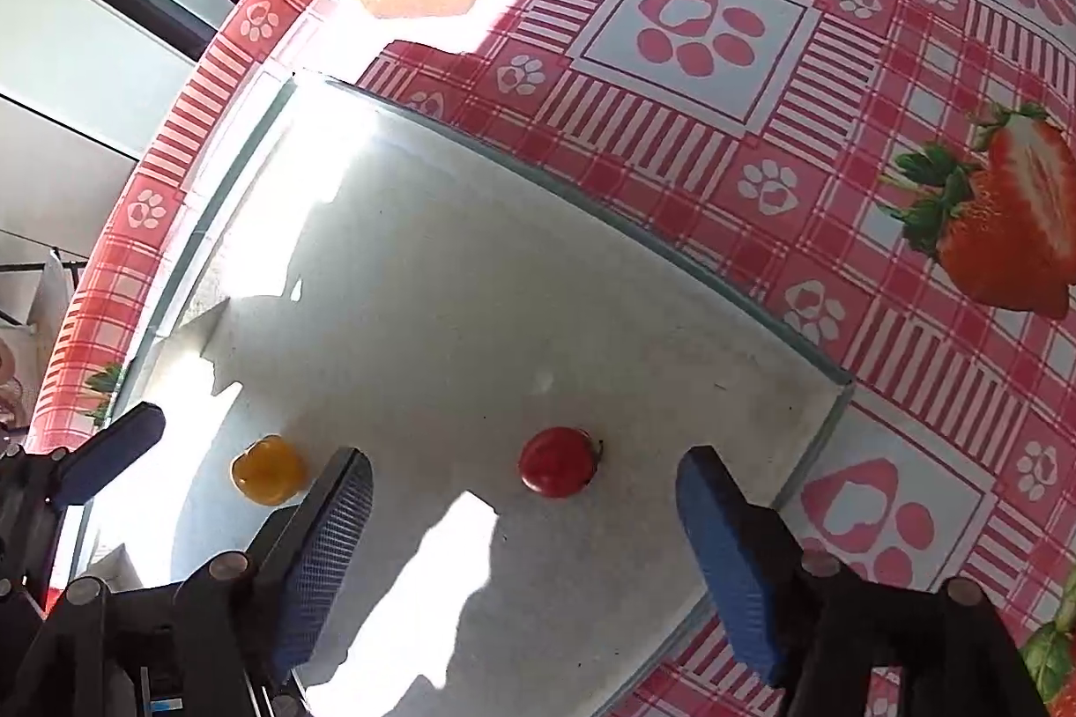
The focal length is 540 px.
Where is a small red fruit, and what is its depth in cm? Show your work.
Position in the image: (557, 461)
Edge pixels: (527, 442), (591, 479)
Apparent span = sqrt((591 - 527)^2 + (479 - 442)^2) = 74 px
True span ≈ 2.0 cm
Distance = focal length * true span / apparent span = 540 * 2.0 / 74 = 14.6 cm
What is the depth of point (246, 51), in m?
0.187
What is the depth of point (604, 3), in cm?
18.0
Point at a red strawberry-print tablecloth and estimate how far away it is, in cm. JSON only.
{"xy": [799, 86], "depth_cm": 15.0}
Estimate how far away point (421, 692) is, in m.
0.152
